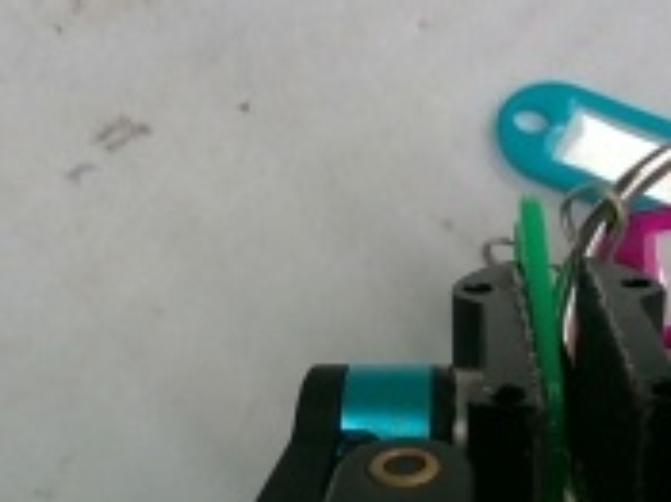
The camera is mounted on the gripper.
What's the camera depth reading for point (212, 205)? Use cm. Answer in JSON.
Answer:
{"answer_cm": 14.1}
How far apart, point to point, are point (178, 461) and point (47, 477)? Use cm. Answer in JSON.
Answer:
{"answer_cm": 1.7}
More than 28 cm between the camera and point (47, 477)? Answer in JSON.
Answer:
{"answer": false}
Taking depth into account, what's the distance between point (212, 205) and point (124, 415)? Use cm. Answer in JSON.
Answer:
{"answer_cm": 3.7}
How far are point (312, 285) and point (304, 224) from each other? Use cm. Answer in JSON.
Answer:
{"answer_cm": 1.1}
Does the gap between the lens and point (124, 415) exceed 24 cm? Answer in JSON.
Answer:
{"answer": false}
